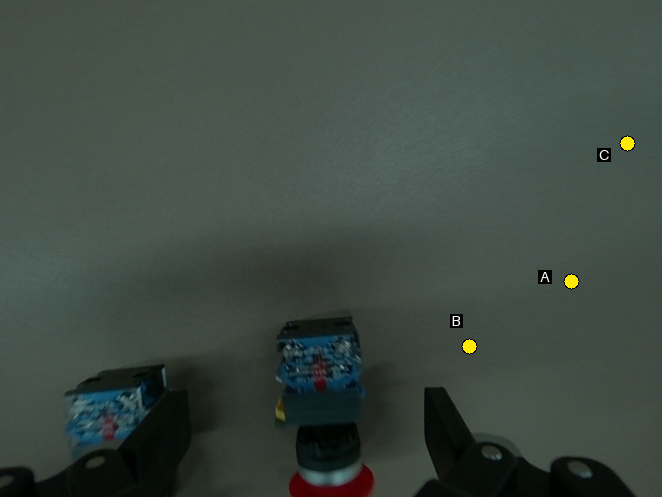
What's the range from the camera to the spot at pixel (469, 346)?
~0.190 metres
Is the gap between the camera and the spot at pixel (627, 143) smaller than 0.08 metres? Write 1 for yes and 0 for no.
0
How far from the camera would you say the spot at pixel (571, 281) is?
~0.185 metres
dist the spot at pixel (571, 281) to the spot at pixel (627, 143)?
~0.066 metres
